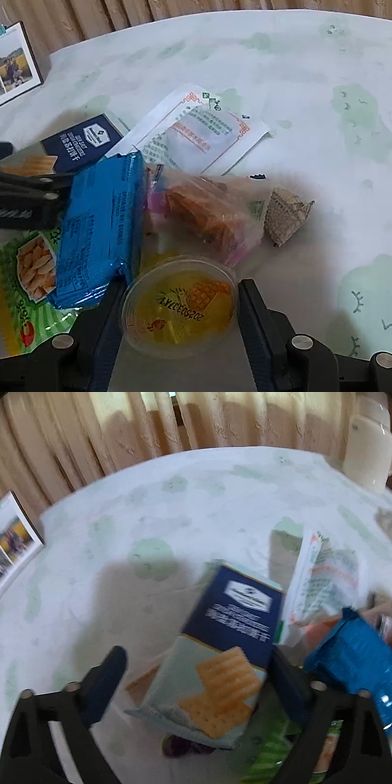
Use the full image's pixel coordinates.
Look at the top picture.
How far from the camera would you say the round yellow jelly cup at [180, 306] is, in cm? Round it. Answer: It's 11 cm away.
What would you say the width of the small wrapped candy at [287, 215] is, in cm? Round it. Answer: Somewhere near 2 cm.
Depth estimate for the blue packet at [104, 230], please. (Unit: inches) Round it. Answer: Maybe 5 in.
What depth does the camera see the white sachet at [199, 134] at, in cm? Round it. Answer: The depth is 19 cm.
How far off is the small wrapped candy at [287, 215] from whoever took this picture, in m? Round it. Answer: It's roughly 0.14 m from the lens.
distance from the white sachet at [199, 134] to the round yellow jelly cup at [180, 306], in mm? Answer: It's about 117 mm.
